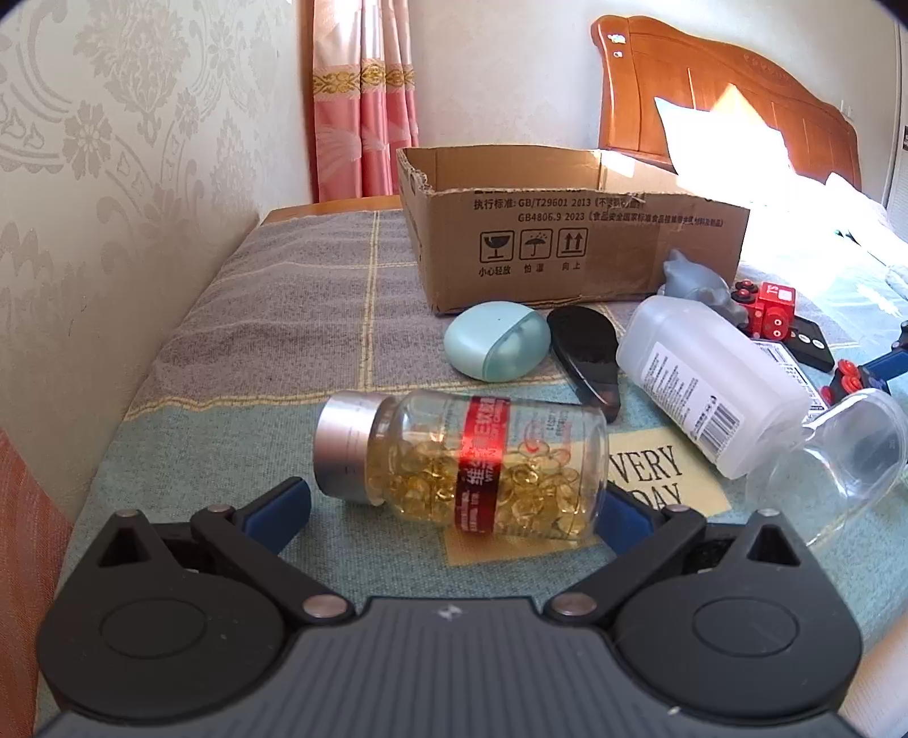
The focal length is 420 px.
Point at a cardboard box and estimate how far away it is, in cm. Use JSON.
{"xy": [540, 226], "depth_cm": 23.1}
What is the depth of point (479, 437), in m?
0.124
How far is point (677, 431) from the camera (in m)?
0.182
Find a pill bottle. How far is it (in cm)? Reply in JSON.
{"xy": [477, 465], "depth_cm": 12.0}
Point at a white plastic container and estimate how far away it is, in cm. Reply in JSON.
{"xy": [736, 403], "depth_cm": 13.6}
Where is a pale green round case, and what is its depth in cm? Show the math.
Pixel: (493, 342)
Edge pixels: (444, 341), (550, 341)
Size in pixels = 550 − 444 = 106 px
Actual size ≈ 5.6 cm
Distance from the camera = focal length × actual size ÷ size in pixels = 420 × 5.6 ÷ 106 = 22.2 cm
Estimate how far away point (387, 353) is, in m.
0.233
